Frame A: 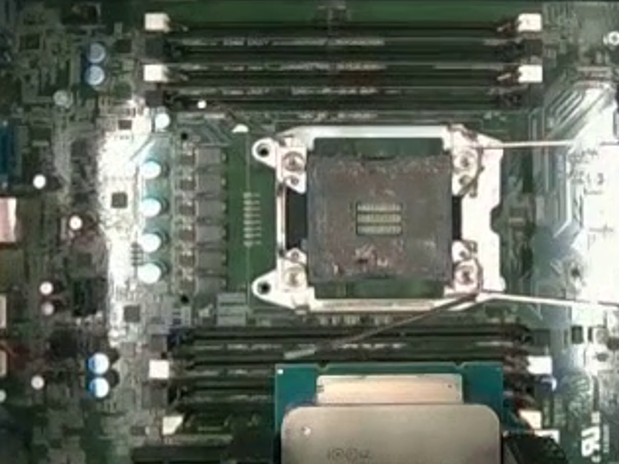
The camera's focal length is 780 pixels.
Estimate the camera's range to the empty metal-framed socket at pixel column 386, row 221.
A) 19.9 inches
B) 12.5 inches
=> B)
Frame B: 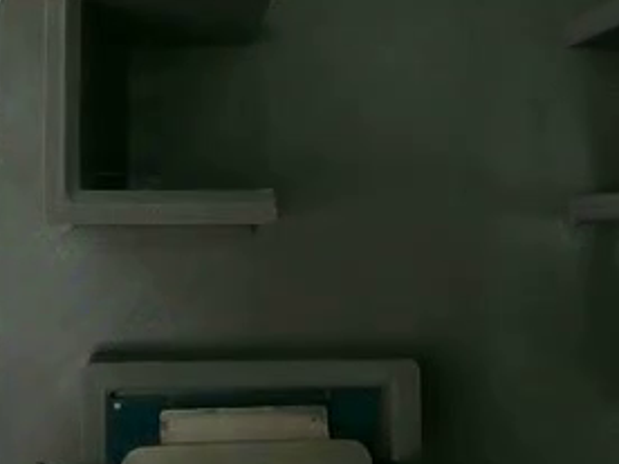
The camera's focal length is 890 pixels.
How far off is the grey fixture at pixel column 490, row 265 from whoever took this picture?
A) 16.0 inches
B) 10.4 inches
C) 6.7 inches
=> C)
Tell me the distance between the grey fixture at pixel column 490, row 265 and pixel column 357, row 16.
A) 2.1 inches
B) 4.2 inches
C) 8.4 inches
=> A)
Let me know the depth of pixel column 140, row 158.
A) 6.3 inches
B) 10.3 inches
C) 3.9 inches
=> A)
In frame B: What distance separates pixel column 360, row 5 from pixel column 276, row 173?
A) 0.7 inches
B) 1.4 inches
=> B)
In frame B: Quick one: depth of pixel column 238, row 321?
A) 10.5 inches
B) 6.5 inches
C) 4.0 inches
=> B)
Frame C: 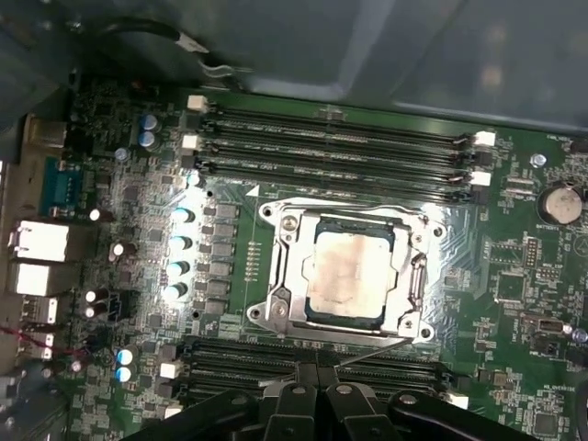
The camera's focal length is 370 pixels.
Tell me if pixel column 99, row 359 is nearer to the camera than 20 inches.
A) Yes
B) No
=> A)
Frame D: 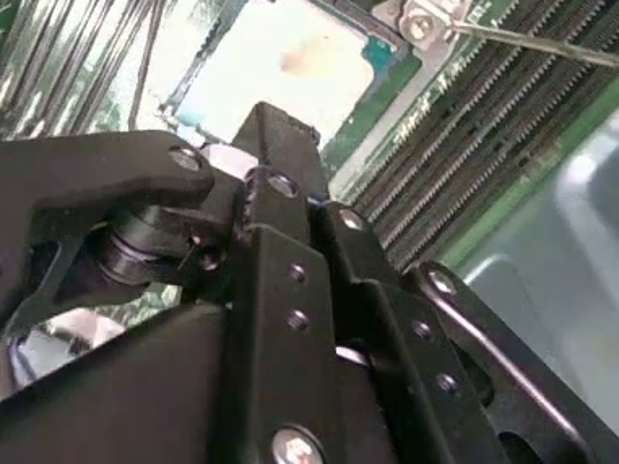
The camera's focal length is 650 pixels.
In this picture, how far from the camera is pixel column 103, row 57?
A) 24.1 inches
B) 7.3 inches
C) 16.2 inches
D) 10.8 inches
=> B)
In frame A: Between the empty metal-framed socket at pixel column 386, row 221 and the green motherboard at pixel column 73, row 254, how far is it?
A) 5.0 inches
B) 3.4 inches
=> A)
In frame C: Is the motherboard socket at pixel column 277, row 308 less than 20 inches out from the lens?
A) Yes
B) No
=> A)
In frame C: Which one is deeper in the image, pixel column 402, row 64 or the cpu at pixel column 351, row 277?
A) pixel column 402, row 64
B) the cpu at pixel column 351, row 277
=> B)
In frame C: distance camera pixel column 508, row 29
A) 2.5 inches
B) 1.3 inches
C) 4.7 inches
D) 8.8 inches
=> C)
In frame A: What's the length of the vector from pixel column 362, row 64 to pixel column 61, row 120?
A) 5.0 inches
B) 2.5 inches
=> A)
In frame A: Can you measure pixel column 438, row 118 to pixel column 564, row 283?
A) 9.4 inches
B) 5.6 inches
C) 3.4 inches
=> C)
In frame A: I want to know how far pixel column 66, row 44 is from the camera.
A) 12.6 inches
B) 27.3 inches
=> A)
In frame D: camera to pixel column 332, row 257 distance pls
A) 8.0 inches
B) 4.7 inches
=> B)
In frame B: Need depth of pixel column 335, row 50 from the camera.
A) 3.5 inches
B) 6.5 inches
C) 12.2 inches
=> B)
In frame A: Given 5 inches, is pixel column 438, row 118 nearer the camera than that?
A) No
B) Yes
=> A)
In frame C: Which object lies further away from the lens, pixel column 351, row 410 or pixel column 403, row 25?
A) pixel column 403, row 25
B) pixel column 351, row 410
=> A)
